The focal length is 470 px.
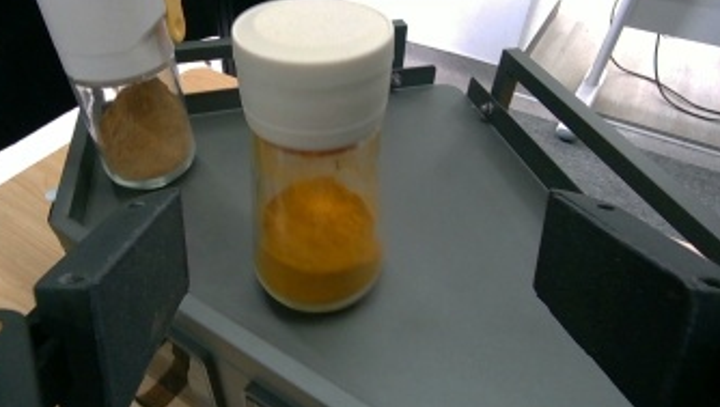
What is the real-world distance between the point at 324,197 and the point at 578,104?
183 millimetres

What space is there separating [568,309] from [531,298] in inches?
6.44

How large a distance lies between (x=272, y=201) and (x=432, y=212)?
0.13 m

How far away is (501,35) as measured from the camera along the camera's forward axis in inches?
72.67

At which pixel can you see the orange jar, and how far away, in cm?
[315, 158], 16.9 cm

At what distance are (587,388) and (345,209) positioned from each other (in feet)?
0.44

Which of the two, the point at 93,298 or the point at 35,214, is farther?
the point at 35,214

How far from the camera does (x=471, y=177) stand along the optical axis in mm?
314

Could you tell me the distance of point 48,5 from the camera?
202 mm

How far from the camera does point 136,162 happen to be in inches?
10.58

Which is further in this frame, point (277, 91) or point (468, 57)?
point (468, 57)

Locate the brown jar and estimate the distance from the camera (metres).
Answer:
[121, 69], 0.225 metres

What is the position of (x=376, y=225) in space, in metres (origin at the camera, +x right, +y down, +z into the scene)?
(0.007, 0.010, 0.213)

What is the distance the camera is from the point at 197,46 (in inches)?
12.66

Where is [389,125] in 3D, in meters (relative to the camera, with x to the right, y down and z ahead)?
(0.021, -0.058, 0.351)

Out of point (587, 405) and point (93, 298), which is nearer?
point (93, 298)

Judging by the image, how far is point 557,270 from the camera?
0.10 m

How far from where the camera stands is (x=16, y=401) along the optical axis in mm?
47

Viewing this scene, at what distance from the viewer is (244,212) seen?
280 millimetres
